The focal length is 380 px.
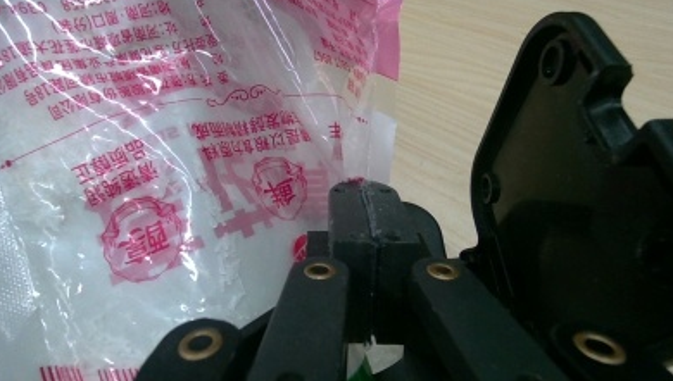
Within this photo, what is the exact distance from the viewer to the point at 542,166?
0.305 ft

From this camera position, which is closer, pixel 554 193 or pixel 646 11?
pixel 554 193

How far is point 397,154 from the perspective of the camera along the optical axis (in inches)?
10.78

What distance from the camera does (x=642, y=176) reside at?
6.2cm

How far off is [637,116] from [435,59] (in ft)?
0.498

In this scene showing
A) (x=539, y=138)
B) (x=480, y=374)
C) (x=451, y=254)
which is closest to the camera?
(x=480, y=374)

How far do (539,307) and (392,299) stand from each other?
3.1cm

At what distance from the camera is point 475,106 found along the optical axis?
28.7 centimetres

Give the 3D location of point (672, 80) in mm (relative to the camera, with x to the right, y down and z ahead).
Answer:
(237, -78, 269)

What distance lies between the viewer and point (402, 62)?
33.3 cm

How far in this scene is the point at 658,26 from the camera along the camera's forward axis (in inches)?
11.95

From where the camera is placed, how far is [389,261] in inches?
3.19

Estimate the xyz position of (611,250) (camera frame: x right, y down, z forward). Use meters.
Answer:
(0.051, 0.011, 0.070)

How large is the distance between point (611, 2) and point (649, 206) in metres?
0.372

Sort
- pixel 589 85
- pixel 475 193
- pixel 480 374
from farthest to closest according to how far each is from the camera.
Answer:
pixel 475 193 > pixel 589 85 > pixel 480 374

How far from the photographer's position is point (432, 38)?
34.6cm

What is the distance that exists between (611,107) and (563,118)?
0.045ft

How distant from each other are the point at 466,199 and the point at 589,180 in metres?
0.171

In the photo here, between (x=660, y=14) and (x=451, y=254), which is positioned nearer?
(x=451, y=254)

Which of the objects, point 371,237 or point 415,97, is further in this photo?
point 415,97

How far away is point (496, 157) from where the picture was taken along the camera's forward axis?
12.0cm

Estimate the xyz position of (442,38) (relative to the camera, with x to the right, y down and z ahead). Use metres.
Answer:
(0.097, -0.139, 0.343)
